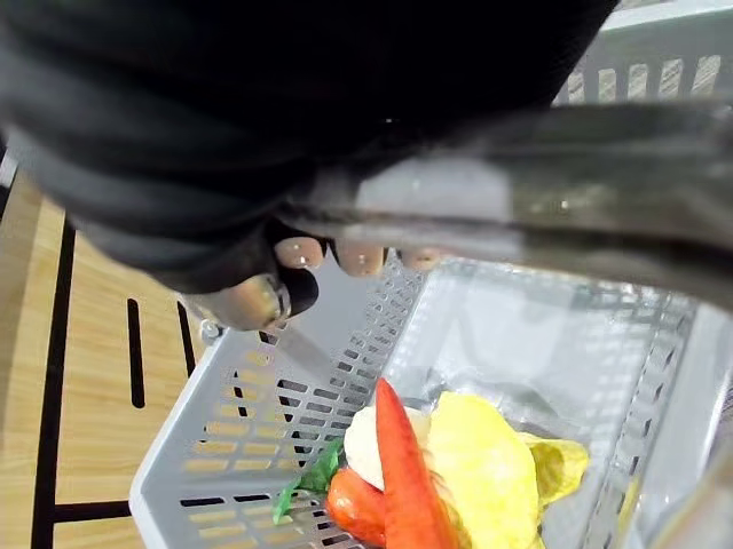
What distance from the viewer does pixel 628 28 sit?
6.59 inches

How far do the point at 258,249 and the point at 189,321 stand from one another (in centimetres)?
71.2

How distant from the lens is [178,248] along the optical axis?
0.219 feet

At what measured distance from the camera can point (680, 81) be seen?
0.574 ft

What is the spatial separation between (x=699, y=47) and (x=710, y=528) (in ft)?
0.64

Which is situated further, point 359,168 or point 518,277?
point 518,277

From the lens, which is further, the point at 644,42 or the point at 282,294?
the point at 644,42

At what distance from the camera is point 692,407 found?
12.5 cm

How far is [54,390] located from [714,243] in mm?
553

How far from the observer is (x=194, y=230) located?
0.06 m

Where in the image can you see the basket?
[218, 446]

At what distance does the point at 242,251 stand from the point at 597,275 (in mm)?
65

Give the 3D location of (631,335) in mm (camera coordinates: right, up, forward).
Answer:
(218, -39, 275)

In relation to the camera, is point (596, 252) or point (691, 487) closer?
point (596, 252)

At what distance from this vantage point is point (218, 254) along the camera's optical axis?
70 mm

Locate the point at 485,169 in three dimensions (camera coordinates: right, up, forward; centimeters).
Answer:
(2.0, 1.8, 5.3)

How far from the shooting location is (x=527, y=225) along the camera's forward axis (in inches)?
2.04

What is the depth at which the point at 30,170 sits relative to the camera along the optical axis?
0.204ft
